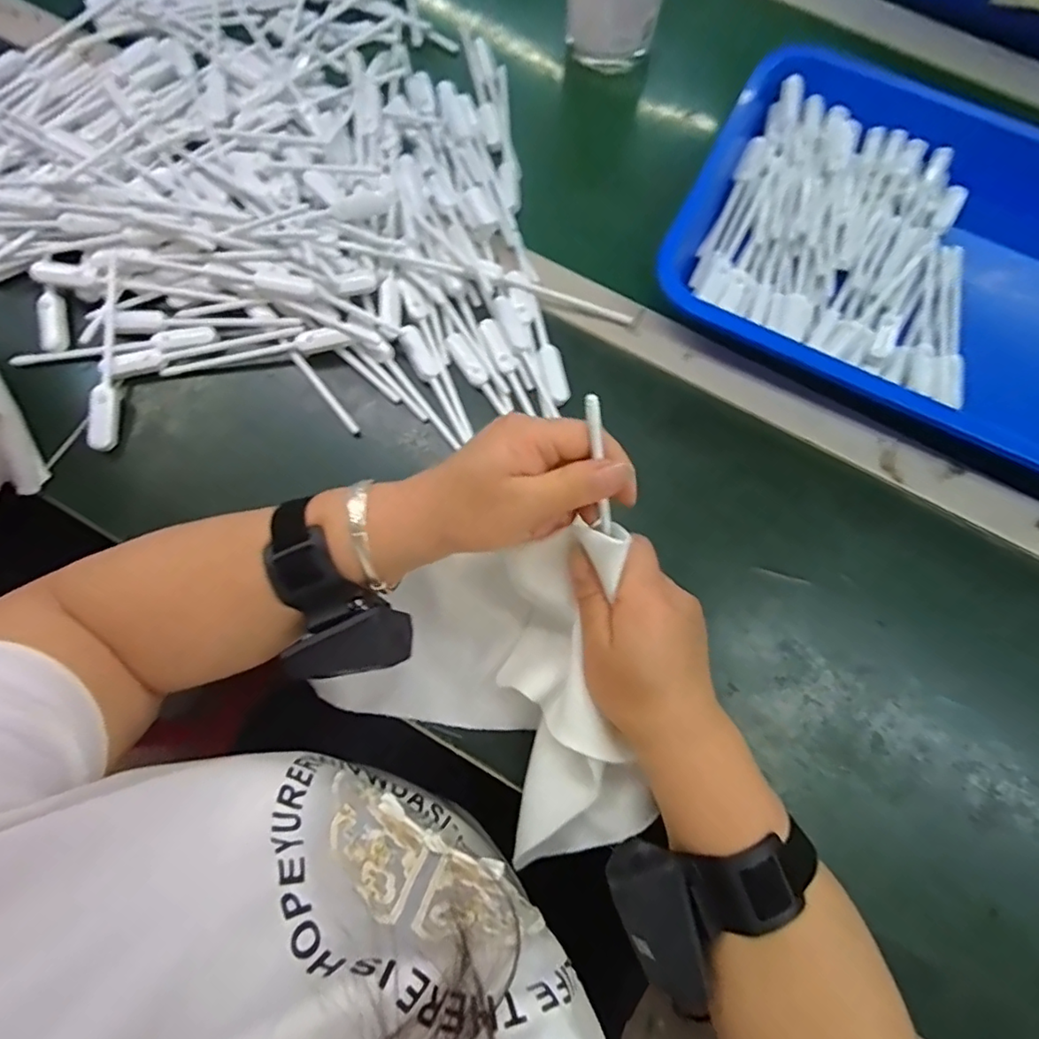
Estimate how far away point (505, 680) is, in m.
0.267
